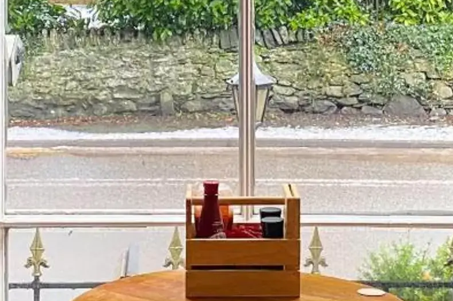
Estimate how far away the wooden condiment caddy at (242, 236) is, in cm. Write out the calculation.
Opposite edges: (184, 243), (301, 243)
Actual size ≈ 19.6 cm
Size in the image = 301 - 184 = 117 px
Focal length ≈ 1100 px
Distance from the camera = focal length * actual size / size in the image = 1100 * 19.6 / 117 = 184.3 cm
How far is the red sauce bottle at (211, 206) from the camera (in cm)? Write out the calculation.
Opposite edges: (208, 180), (210, 238)
Actual size ≈ 9.9 cm
Size in the image = sqrt((210 - 208)^2 + (238 - 180)^2) = 58 px
Distance from the camera = focal length * actual size / size in the image = 1100 * 9.9 / 58 = 187.8 cm
